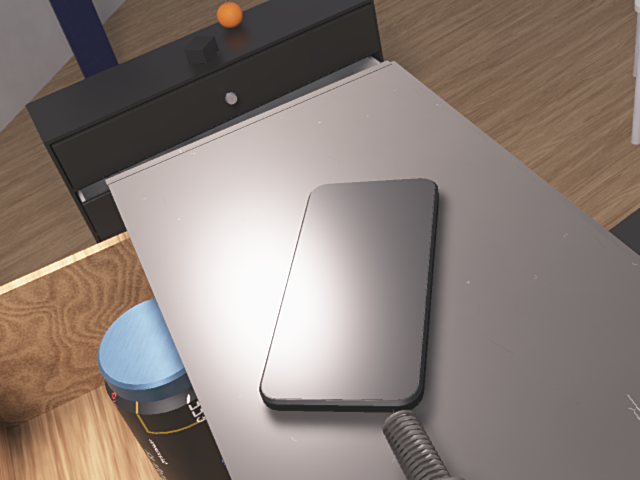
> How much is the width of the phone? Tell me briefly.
It's about 0.076 meters across.
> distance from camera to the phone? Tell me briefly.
Maybe 0.386 meters.
